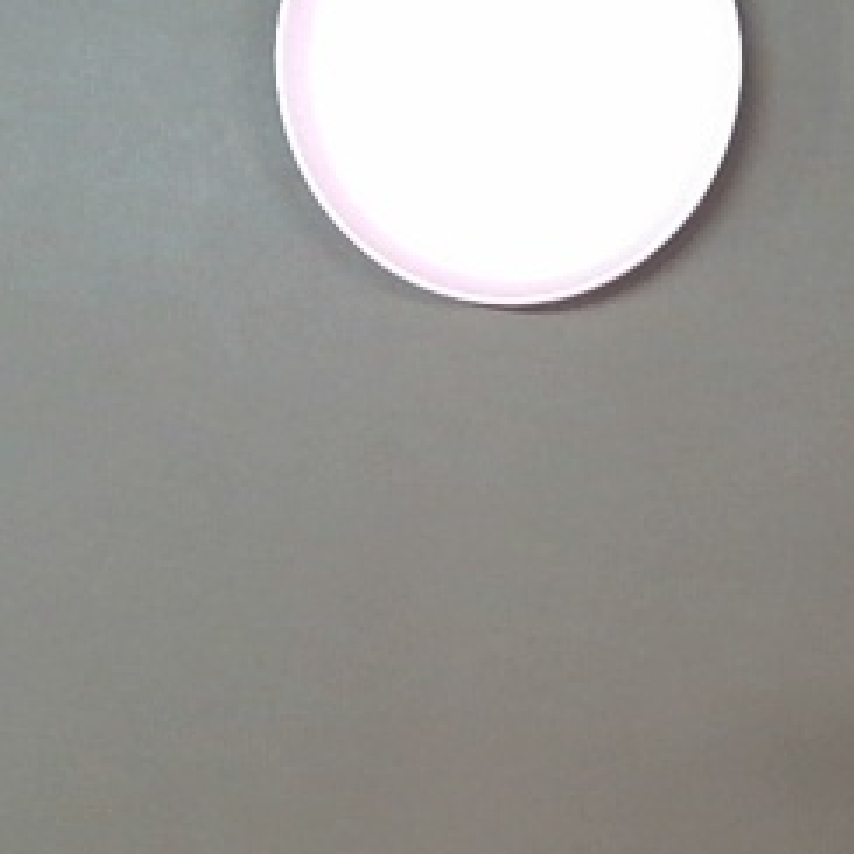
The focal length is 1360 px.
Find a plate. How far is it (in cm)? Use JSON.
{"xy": [512, 19], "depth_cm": 58.3}
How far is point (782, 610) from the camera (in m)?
0.63
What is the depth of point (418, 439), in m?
0.62
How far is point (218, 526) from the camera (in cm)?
63.6
